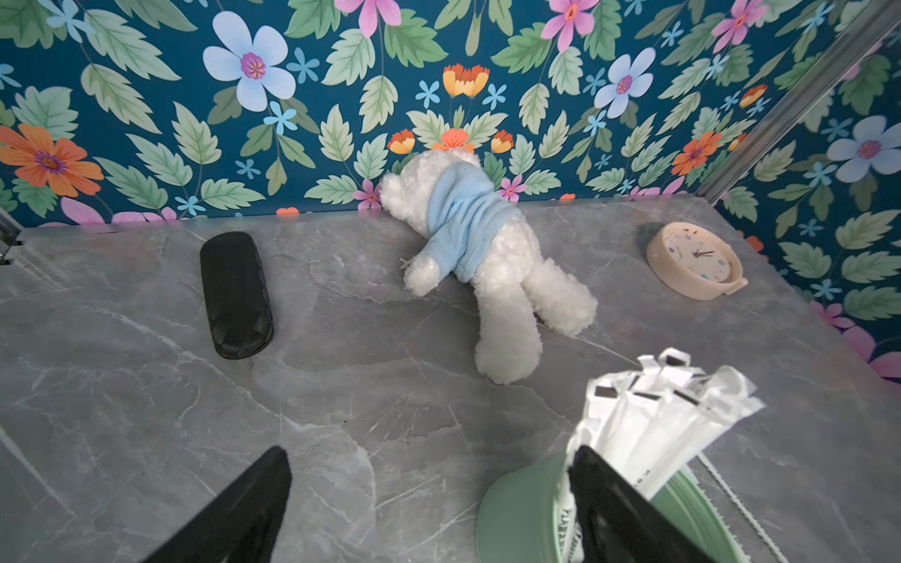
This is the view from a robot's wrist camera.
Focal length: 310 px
In this image, the white plush bear at (521, 284) sits on the gripper's right.
Relative to my fingers, the blue shirt at (470, 212) is on my right.
The gripper's remaining advance to be level with the white plush bear at (521, 284) is 264 millimetres.
Measured along the approach axis, the fingertips are short of the blue shirt at (470, 212) by 301 millimetres.
